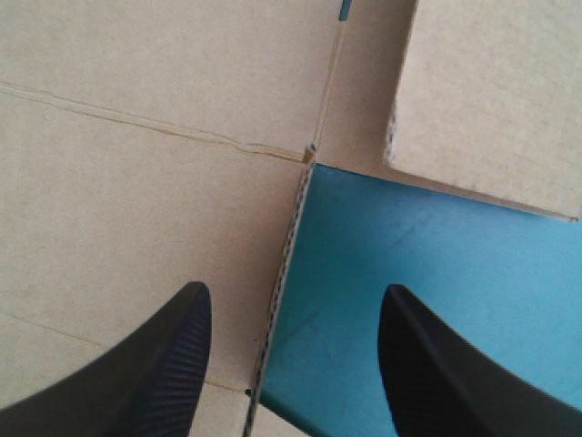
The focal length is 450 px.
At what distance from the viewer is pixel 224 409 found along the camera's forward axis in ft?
0.639

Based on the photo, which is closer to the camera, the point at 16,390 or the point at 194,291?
the point at 194,291

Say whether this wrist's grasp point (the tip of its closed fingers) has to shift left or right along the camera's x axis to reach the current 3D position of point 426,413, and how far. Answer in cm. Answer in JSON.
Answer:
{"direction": "right", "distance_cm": 2.5}

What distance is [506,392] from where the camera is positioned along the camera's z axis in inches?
2.86

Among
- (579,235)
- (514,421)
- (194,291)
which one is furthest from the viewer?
(579,235)

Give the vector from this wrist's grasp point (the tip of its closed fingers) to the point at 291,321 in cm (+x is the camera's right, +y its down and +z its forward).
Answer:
(-0.1, 2.0, 6.8)

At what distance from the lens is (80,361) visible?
0.203 meters

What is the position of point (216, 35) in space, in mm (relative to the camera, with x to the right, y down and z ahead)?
(-31, -69, 192)

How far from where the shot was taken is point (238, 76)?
191mm

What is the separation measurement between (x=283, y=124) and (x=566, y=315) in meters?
0.134

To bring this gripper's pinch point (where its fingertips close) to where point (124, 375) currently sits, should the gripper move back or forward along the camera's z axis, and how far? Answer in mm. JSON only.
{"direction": "back", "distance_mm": 47}

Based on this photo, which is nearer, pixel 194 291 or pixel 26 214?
pixel 194 291

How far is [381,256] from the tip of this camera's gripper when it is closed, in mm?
73

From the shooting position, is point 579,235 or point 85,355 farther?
point 85,355

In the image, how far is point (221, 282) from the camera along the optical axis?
194 mm

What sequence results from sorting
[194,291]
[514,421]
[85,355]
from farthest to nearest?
[85,355] > [194,291] > [514,421]

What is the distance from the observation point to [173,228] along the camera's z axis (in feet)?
0.644

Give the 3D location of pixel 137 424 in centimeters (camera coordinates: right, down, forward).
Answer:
(-2.3, 3.5, 6.9)

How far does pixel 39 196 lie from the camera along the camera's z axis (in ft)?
0.671

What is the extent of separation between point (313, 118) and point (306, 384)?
111 mm

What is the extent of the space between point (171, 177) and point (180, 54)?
2.09 inches

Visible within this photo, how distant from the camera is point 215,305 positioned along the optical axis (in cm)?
19.4

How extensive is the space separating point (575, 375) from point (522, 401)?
134 mm

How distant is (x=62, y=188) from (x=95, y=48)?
6.4cm

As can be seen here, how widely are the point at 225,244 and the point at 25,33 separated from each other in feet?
0.432

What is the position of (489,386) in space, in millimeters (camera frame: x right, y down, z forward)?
(33, 31, 75)

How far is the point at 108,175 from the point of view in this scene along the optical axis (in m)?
0.200
